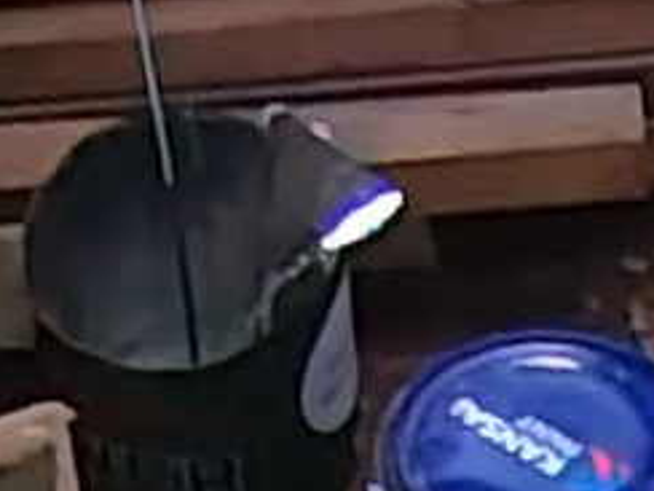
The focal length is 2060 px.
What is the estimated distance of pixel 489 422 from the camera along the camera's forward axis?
1.029 m

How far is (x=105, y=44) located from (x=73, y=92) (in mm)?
42

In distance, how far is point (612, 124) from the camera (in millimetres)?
1268

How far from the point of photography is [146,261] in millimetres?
1329

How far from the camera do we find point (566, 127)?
4.183 feet

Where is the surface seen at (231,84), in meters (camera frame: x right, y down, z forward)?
(-0.060, -0.103, 1.340)

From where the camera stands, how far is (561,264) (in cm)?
137.0

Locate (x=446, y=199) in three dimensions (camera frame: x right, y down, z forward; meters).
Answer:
(0.074, -0.028, 1.286)

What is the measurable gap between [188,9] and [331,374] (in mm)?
269

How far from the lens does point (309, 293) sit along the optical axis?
114.8 centimetres

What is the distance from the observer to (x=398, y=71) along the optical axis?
1.317 metres

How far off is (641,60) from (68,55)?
0.364 metres

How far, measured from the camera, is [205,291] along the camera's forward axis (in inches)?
52.88

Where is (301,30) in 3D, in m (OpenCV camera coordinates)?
(-0.016, -0.136, 1.323)

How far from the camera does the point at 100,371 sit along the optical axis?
3.675ft

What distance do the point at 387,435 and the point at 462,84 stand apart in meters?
0.358
